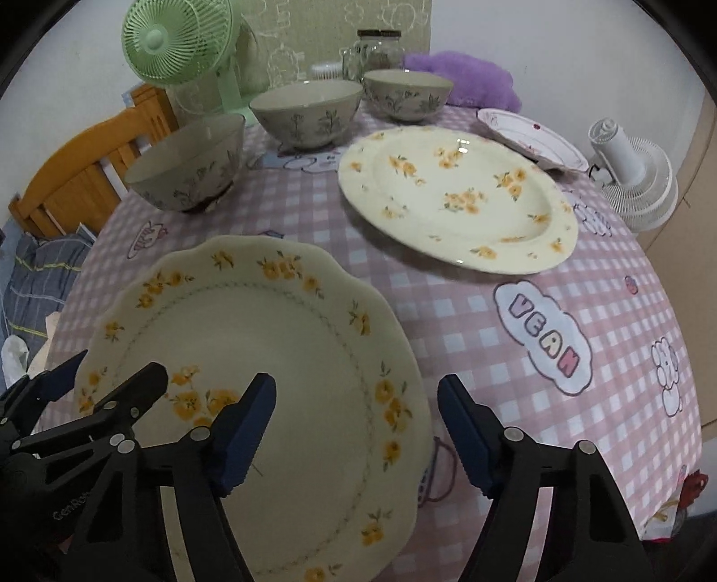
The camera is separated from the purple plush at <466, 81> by 13.1 inches.
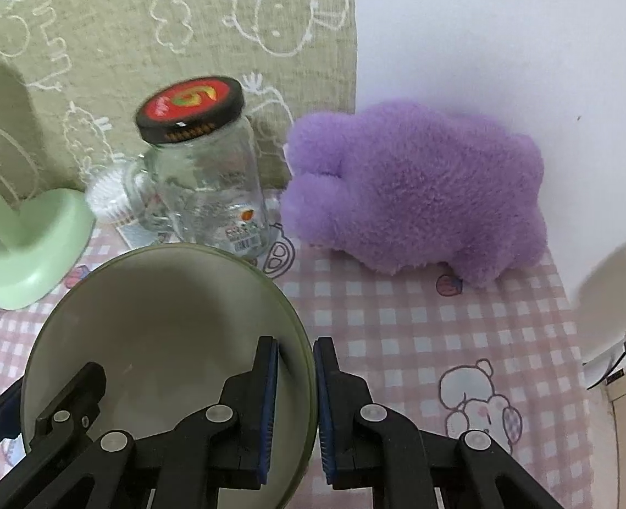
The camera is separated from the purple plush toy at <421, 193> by 8.7 inches.
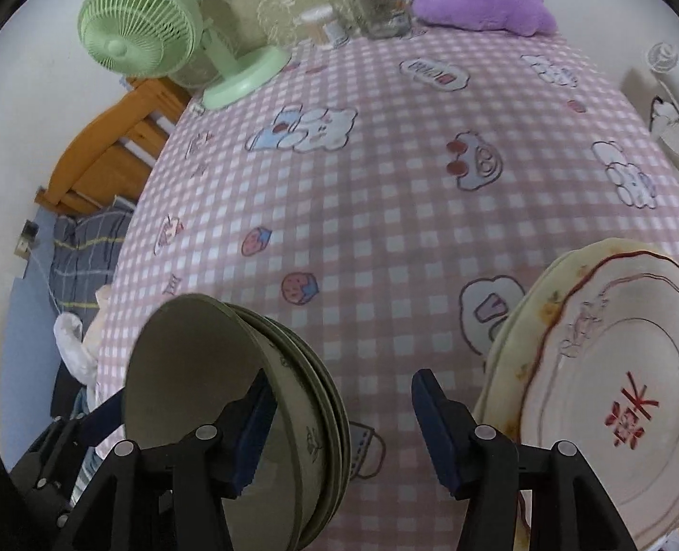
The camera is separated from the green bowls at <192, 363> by 5.4 inches.
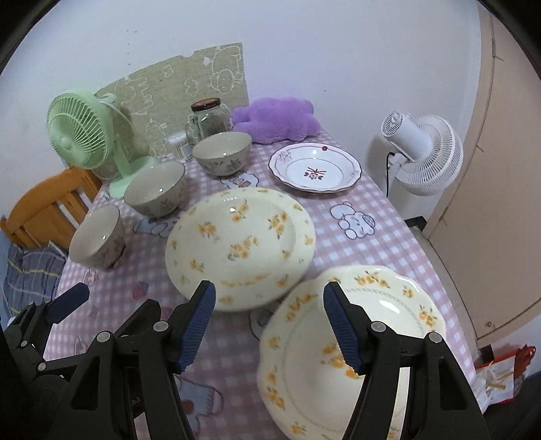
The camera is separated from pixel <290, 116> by 18.1 inches.
